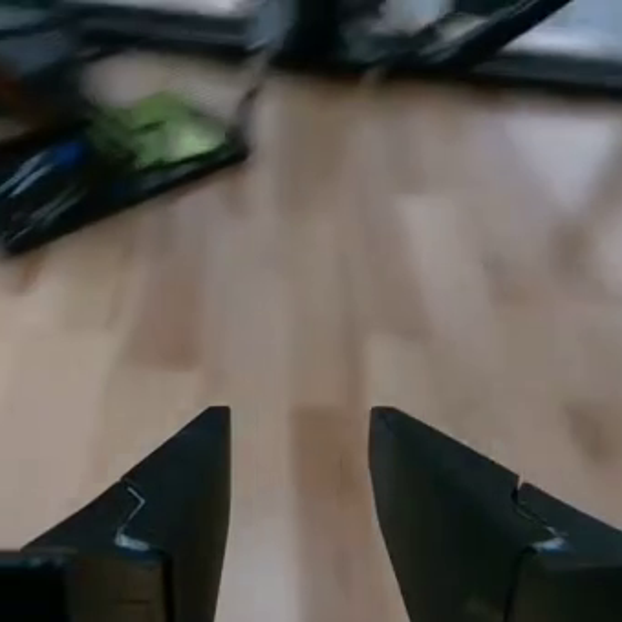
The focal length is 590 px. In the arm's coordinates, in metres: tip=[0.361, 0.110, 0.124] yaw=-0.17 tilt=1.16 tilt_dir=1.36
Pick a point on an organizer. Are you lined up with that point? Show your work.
Organizer: pixel (64, 163)
Going straight down, the gripper lands: below the picture
Gap right in the picture ~ -0.122 m
Gap up in the picture ~ 0.268 m
Picture right, in the arm's axes = (cos(yaw), sin(yaw)) = (cos(-0.17), sin(-0.17)) = (0.986, -0.169)
Picture up, in the arm's axes = (-sin(yaw), cos(yaw)) = (0.169, 0.986)
Move = gap right * picture right + gap up * picture up = -0.122 * (0.986, -0.169) + 0.268 * (0.169, 0.986) = (-0.075, 0.285) m
Goal = tip + move = (0.361, 0.110) + (-0.075, 0.285) = (0.286, 0.395) m
Distance to move = sqrt((-0.075)**2 + 0.285**2) = 0.295 m
Lined up (within 0.02 m)? 0.295 >= 0.02, so no
